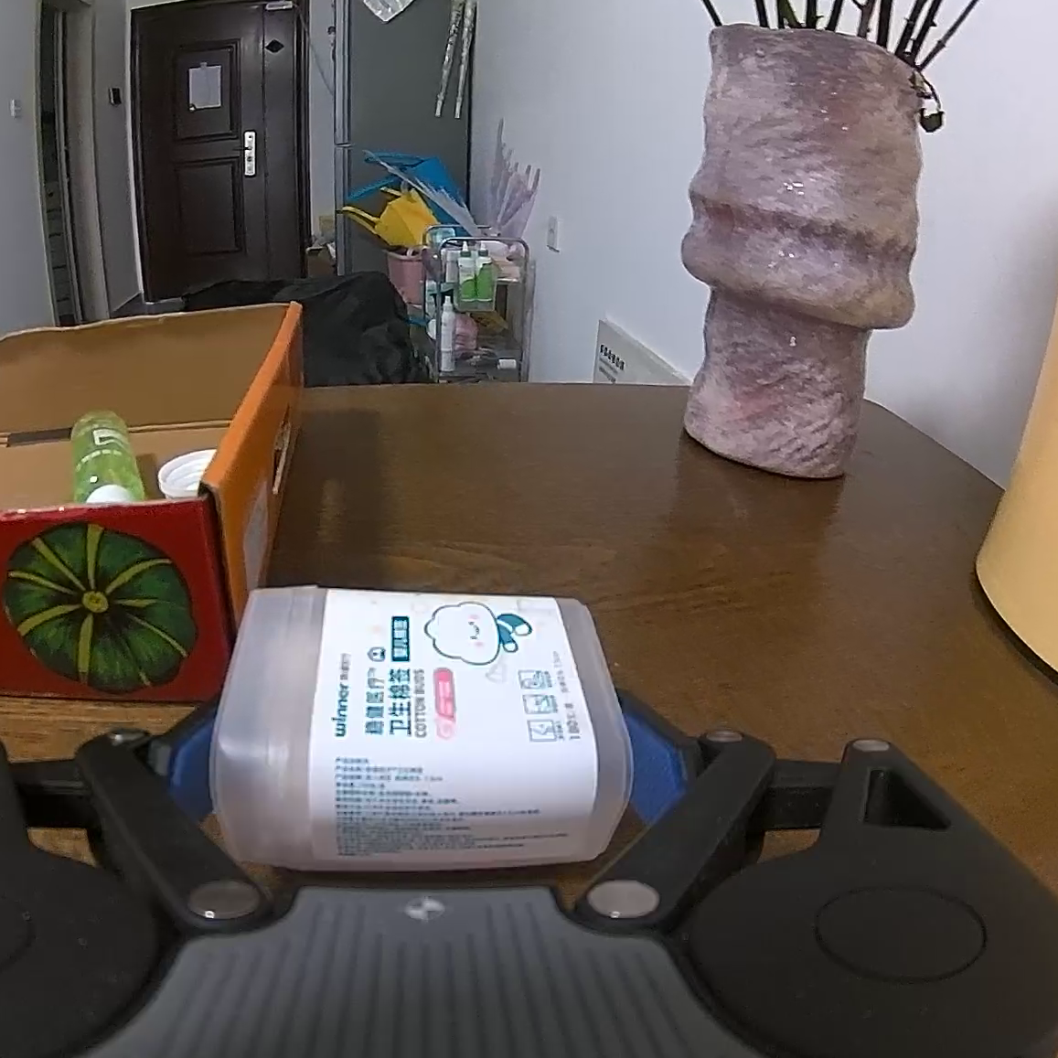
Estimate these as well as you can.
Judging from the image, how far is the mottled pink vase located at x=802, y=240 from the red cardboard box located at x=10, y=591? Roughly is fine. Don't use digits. three hundred forty-nine millimetres
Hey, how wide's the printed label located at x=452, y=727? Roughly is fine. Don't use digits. fifty millimetres
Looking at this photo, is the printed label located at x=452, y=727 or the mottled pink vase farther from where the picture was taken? the mottled pink vase
